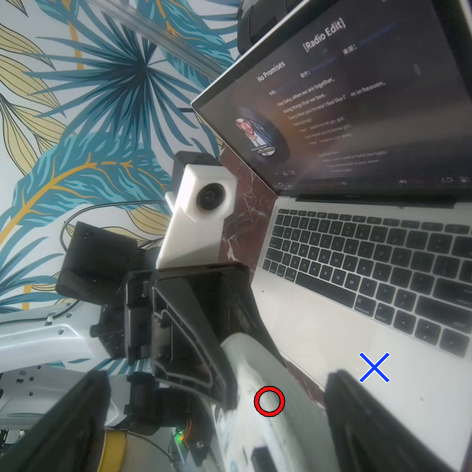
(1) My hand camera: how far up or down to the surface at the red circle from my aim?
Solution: 0.013 m down.
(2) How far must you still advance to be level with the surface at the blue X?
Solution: 0.119 m.
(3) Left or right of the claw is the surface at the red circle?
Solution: Right.
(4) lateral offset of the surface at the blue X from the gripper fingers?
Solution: 0.157 m right.
